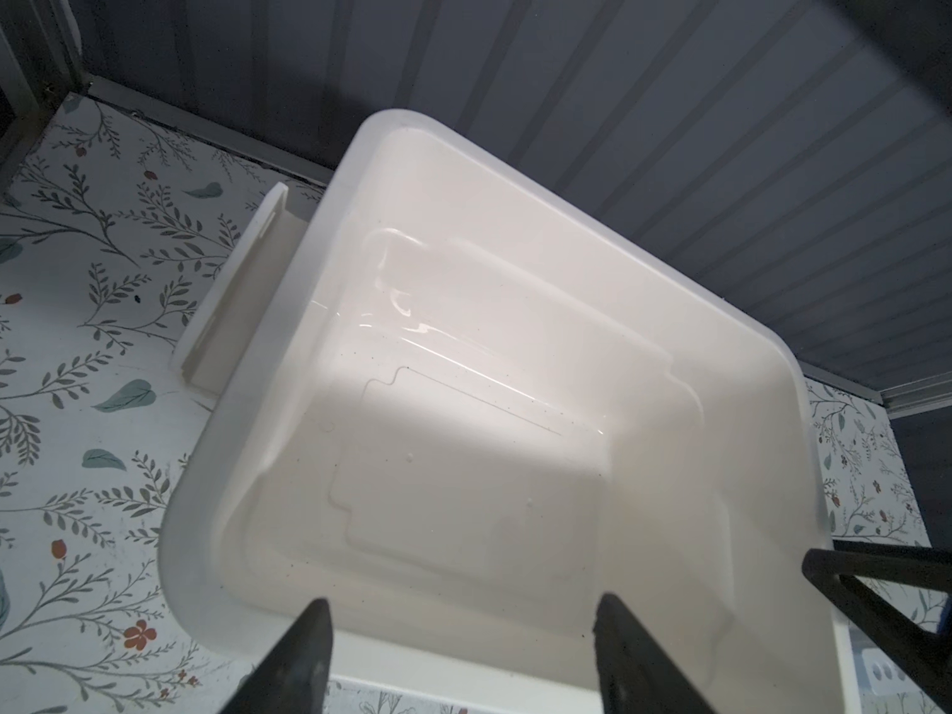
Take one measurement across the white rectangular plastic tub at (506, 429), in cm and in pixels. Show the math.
Physical span ≈ 23.2 cm
Edges: (494, 709), (601, 226)
Span in pixels = sqrt((601 - 494)^2 + (709 - 226)^2) = 495 px
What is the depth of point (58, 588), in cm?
23.3
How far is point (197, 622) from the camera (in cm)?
12.0
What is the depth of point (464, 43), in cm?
32.3
